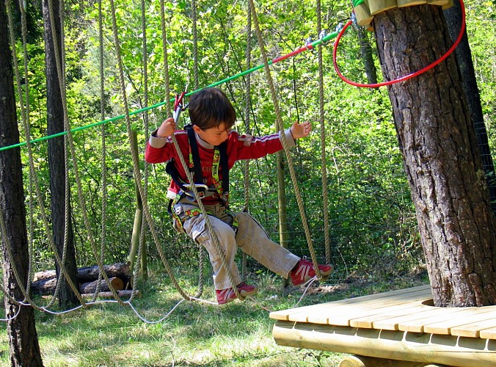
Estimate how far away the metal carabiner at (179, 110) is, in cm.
535.5
